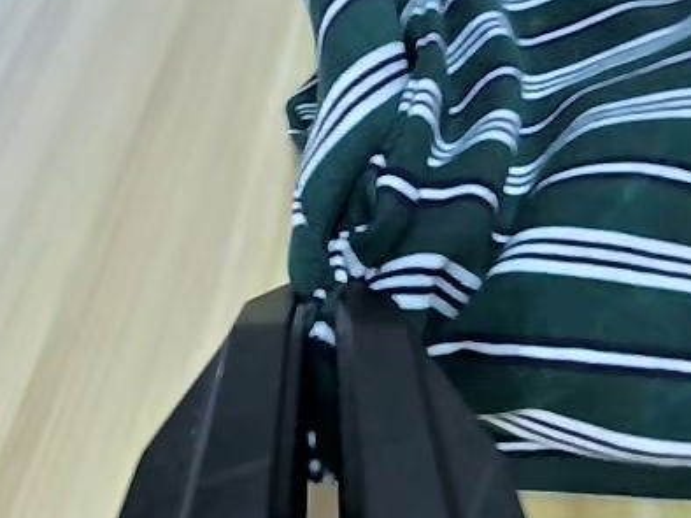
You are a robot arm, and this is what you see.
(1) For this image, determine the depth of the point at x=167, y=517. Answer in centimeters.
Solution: 5.5
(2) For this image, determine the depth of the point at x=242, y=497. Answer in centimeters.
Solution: 5.6
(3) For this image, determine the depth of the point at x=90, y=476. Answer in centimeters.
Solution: 20.6
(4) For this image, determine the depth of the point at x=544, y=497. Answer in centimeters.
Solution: 13.8
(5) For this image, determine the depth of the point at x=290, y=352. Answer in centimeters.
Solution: 7.1
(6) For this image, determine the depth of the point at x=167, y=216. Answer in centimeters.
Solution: 24.9
